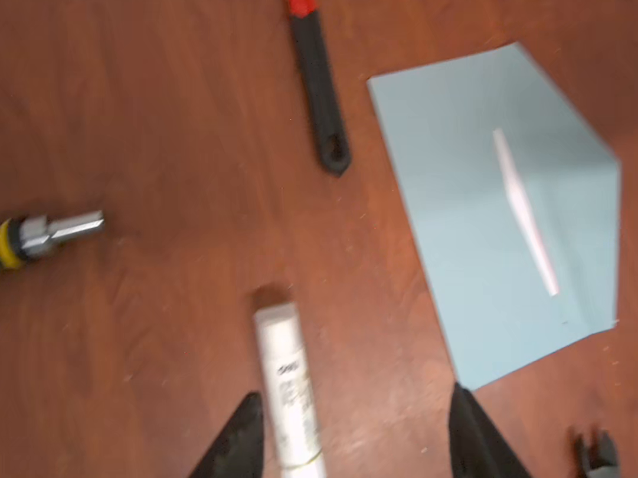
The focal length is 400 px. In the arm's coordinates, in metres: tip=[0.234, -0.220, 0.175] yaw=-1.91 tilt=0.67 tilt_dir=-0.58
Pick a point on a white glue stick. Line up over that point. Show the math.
White glue stick: at (277, 321)
Going straight down, the gripper lands at: (305, 316)
Offset right in the image: about -0.018 m
Offset up in the image: about 0.001 m
Image right, in the arm's axes = (cos(yaw), sin(yaw)) = (cos(-1.91), sin(-1.91)) = (-0.333, -0.943)
Image up, in the arm's axes = (-sin(yaw), cos(yaw)) = (0.943, -0.333)
Move = offset right * image right + offset up * image up = -0.018 * (-0.333, -0.943) + 0.001 * (0.943, -0.333) = (0.007, 0.017) m
Goal = tip + move = (0.234, -0.220) + (0.007, 0.017) = (0.241, -0.203) m
Length of the move = sqrt(0.007^2 + 0.017^2) = 0.018 m
Lined up before the move (within 0.02 m)? 0.018 < 0.02, so yes
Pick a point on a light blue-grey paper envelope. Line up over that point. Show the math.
Light blue-grey paper envelope: at (442, 104)
Going straight down, the gripper lands at: (305, 316)
Offset right in the image: about 0.102 m
Offset up in the image: about 0.145 m
Image right, in the arm's axes = (cos(yaw), sin(yaw)) = (cos(-1.91), sin(-1.91)) = (-0.333, -0.943)
Image up, in the arm's axes = (-sin(yaw), cos(yaw)) = (0.943, -0.333)
Move = offset right * image right + offset up * image up = 0.102 * (-0.333, -0.943) + 0.145 * (0.943, -0.333) = (0.103, -0.144) m
Goal = tip + move = (0.234, -0.220) + (0.103, -0.144) = (0.337, -0.364) m
Length of the move = sqrt(0.103^2 + (-0.144)^2) = 0.177 m
Lined up before the move (within 0.02 m)? 0.177 >= 0.02, so no
